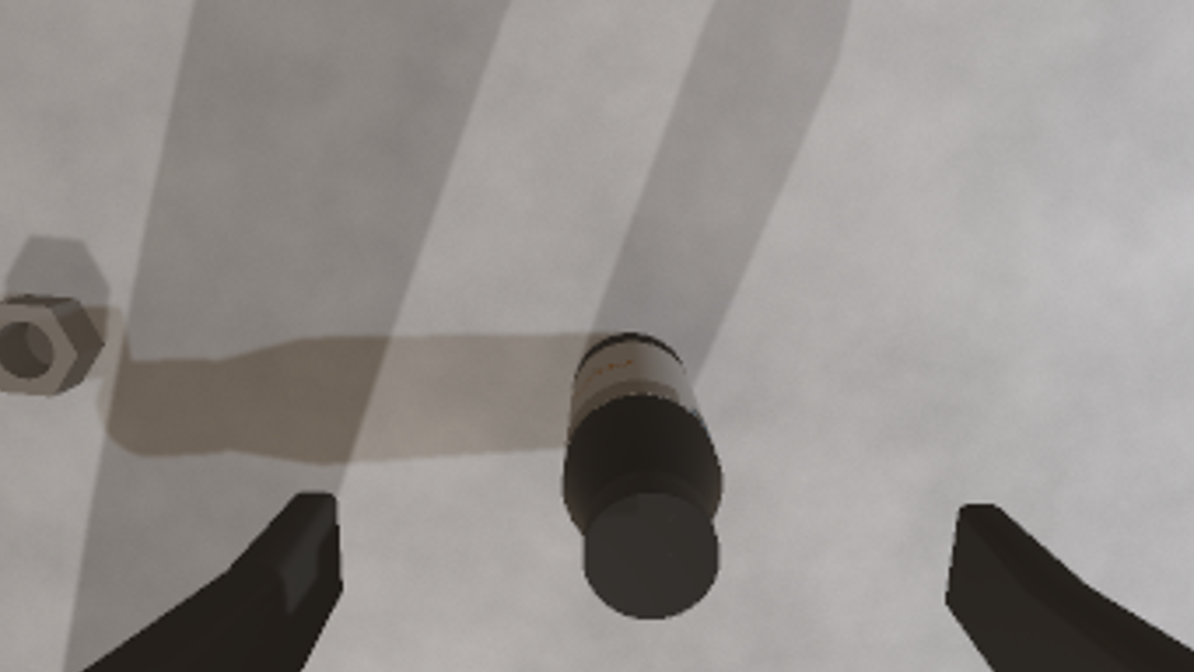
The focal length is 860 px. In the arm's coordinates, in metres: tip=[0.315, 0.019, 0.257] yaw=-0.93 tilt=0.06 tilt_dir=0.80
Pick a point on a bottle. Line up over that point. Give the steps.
Bottle: pixel (646, 460)
Going straight down, the gripper lands at: (621, 328)
Error right in the picture ≈ 0.003 m
Error up in the picture ≈ -0.007 m
Picture right, in the arm's axes = (cos(yaw), sin(yaw)) = (cos(-0.93), sin(-0.93)) = (0.598, -0.802)
Picture up, in the arm's axes = (-sin(yaw), cos(yaw)) = (0.802, 0.598)
Move = error right × picture right + error up × picture up = 0.003 × (0.598, -0.802) + (-0.007) × (0.802, 0.598) = (-0.004, -0.007) m
Goal = tip + move = (0.315, 0.019) + (-0.004, -0.007) = (0.311, 0.012) m
Distance to move = √((-0.004)² + (-0.007)²) = 0.008 m
Lined up to begin with (within 0.02 m)? 0.008 < 0.02, so yes
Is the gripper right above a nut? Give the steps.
Nut: pixel (22, 362)
Going straight down, the gripper lands at: (621, 328)
Error right in the picture ≈ -0.214 m
Error up in the picture ≈ -0.015 m
Picture right, in the arm's axes = (cos(yaw), sin(yaw)) = (cos(-0.93), sin(-0.93)) = (0.598, -0.802)
Picture up, in the arm's axes = (-sin(yaw), cos(yaw)) = (0.802, 0.598)
Move = error right × picture right + error up × picture up = -0.214 × (0.598, -0.802) + (-0.015) × (0.802, 0.598) = (-0.140, 0.163) m
Goal = tip + move = (0.315, 0.019) + (-0.140, 0.163) = (0.175, 0.182) m
Distance to move = √((-0.140)² + 0.163²) = 0.215 m
Lined up (within 0.02 m)? 0.215 ≥ 0.02, so no
